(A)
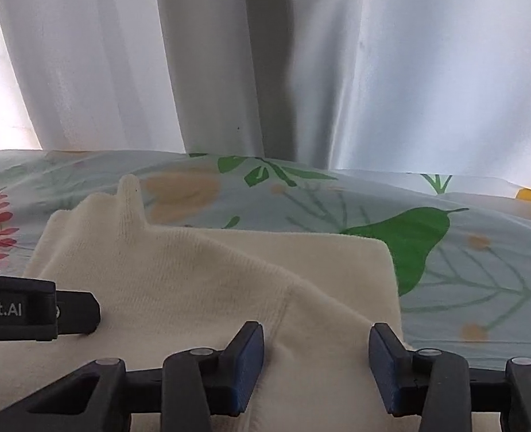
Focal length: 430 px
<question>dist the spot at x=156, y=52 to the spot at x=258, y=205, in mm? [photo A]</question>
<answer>171 millimeters</answer>
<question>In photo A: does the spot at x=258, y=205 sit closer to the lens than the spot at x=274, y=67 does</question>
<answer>yes</answer>
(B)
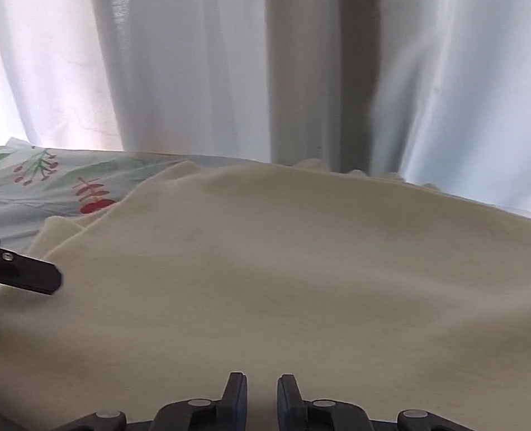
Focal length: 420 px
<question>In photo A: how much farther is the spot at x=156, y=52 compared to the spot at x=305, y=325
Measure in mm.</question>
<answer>186 millimeters</answer>
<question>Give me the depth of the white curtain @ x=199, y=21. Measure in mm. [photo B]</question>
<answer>385 millimeters</answer>
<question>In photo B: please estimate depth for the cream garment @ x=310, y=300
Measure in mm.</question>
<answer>194 millimeters</answer>
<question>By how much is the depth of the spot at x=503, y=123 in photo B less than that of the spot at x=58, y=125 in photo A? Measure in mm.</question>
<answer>72 millimeters</answer>
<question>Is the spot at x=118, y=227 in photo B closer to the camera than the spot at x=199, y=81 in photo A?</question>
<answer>yes</answer>
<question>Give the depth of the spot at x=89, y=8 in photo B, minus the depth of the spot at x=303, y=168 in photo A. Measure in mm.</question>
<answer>89 millimeters</answer>
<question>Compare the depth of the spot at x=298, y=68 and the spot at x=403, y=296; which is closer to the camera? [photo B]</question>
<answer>the spot at x=403, y=296</answer>
